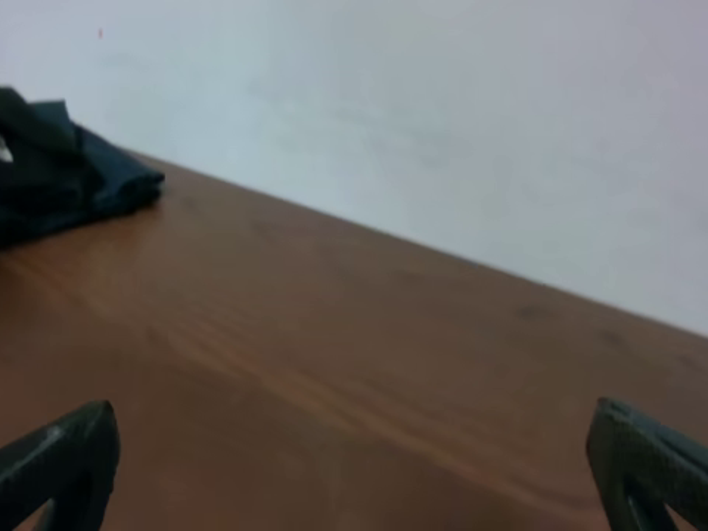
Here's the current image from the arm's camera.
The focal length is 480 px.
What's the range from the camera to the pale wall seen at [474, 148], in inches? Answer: about 22.2 in
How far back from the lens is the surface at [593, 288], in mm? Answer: about 575 mm
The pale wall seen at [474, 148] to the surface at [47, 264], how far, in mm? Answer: about 466 mm
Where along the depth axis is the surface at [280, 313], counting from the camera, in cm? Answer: about 44.3 cm
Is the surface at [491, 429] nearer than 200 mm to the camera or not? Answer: no
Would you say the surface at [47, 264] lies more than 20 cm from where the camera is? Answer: yes
